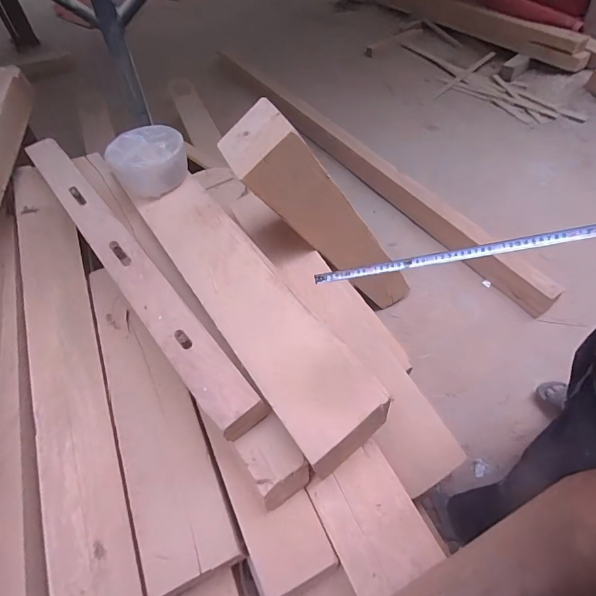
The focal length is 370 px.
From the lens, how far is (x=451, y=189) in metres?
2.094

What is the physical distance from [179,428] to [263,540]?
244 mm

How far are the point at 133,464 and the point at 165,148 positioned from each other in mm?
668

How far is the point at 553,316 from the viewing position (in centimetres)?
146.5

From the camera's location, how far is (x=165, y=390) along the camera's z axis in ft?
2.370

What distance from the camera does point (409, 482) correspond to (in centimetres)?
72.4

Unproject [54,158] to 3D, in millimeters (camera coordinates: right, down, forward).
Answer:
(-578, -331, 875)

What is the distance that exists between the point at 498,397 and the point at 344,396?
0.964 m

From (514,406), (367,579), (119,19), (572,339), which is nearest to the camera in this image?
(367,579)

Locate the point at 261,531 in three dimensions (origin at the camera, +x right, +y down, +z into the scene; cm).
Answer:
(-5.8, 37.0, 58.4)

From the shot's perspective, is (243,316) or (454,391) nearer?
(243,316)

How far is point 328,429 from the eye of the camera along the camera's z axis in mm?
528

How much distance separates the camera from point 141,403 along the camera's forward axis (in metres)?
0.698

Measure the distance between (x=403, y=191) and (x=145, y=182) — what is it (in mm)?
1268

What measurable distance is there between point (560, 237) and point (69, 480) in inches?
35.46

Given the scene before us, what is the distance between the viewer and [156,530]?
579 millimetres

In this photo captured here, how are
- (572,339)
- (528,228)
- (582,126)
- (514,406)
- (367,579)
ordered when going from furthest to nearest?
(582,126) → (528,228) → (572,339) → (514,406) → (367,579)

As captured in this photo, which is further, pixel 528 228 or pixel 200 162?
pixel 528 228

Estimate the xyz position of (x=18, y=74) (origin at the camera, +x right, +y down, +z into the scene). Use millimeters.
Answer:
(-784, -626, 1035)

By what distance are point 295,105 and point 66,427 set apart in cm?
204.0

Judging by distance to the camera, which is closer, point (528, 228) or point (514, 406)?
point (514, 406)

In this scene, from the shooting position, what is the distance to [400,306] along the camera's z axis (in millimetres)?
1511

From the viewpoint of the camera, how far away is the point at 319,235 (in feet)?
3.230
